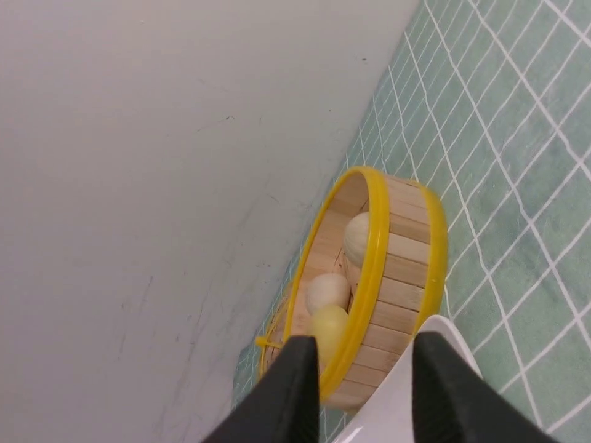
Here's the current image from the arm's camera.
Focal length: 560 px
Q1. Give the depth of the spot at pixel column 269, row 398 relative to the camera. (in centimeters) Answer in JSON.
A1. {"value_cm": 9}

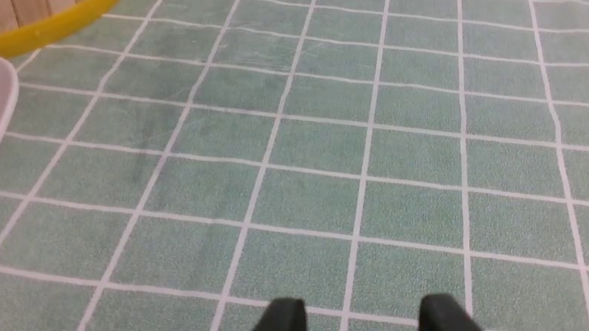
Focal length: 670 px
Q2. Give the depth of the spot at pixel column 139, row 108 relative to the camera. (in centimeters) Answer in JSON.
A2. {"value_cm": 35}

